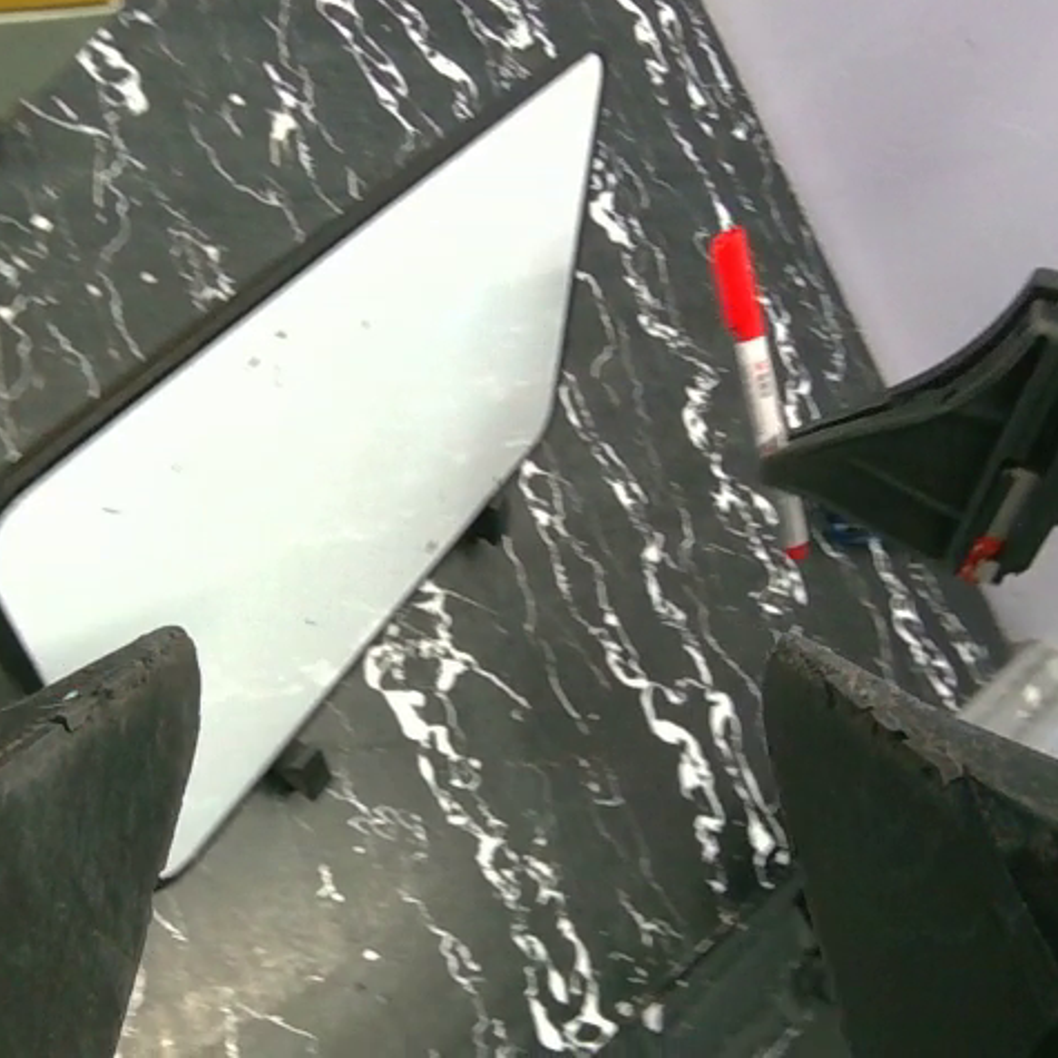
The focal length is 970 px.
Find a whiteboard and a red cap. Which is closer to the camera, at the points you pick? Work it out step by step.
Whiteboard: pixel (243, 506), depth ≈ 27.3 cm
Red cap: pixel (736, 283), depth ≈ 36.8 cm
Compare the depths: 27.3 < 36.8
Closer: whiteboard
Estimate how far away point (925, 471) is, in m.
0.351
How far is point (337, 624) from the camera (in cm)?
37.5
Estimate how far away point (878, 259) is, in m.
0.782
